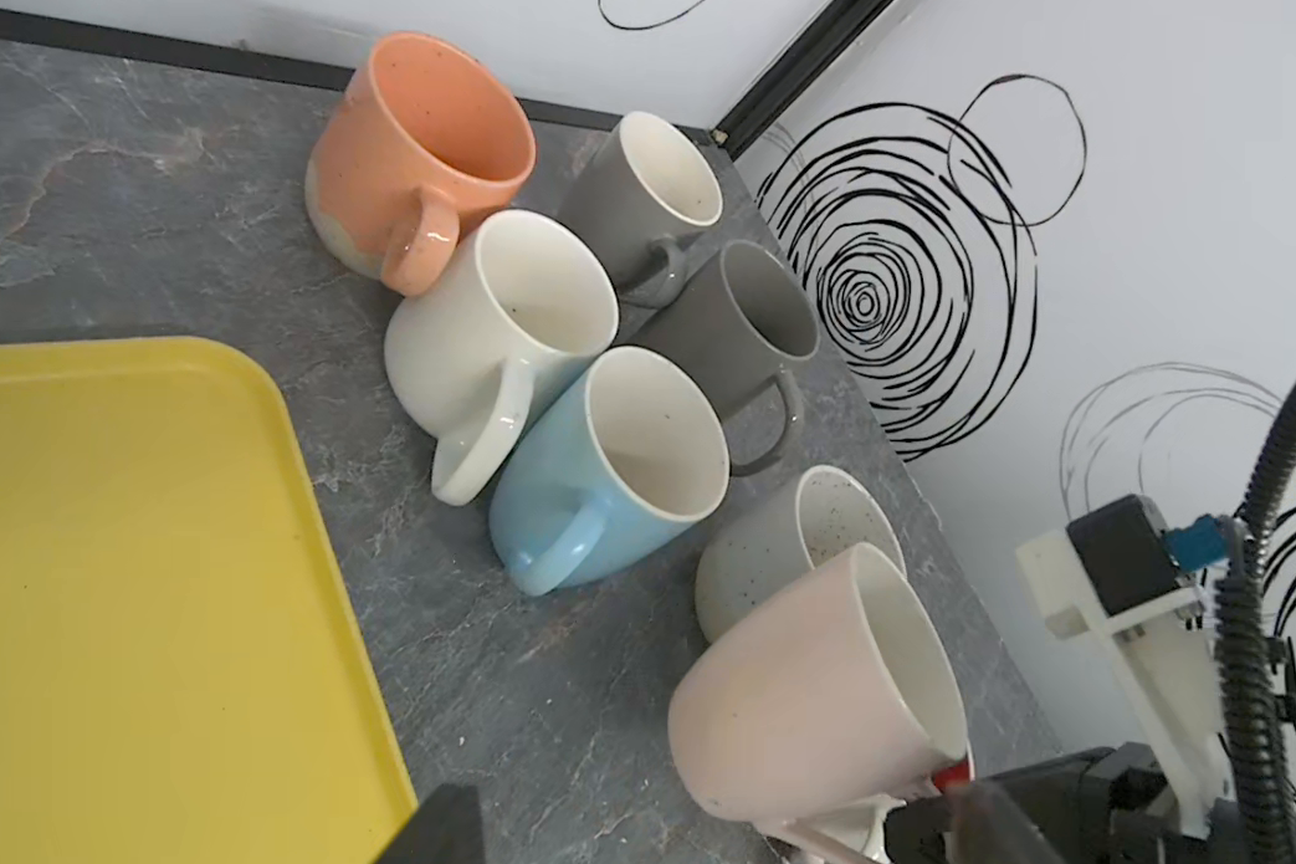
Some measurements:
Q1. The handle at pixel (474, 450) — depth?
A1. 14.3 inches

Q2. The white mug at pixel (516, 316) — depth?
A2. 16.0 inches

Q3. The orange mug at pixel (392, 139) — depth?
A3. 14.8 inches

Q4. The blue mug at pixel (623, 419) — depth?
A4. 15.4 inches

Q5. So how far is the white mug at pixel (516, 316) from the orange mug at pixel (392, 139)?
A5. 3.7 inches

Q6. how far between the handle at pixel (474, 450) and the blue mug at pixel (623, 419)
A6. 2.7 inches

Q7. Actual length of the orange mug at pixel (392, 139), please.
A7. 4.7 inches

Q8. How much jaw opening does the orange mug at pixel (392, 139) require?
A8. 3.3 inches

